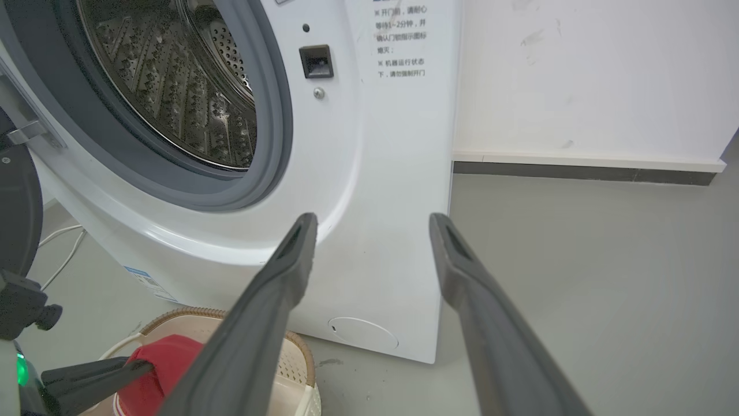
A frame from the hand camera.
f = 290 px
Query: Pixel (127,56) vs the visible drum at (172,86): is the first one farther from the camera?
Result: No.
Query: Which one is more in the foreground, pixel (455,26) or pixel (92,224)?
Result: pixel (455,26)
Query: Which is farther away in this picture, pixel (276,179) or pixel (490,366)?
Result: pixel (276,179)
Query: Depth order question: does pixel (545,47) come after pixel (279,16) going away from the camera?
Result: Yes.
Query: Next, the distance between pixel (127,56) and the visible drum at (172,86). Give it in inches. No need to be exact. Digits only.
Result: 4
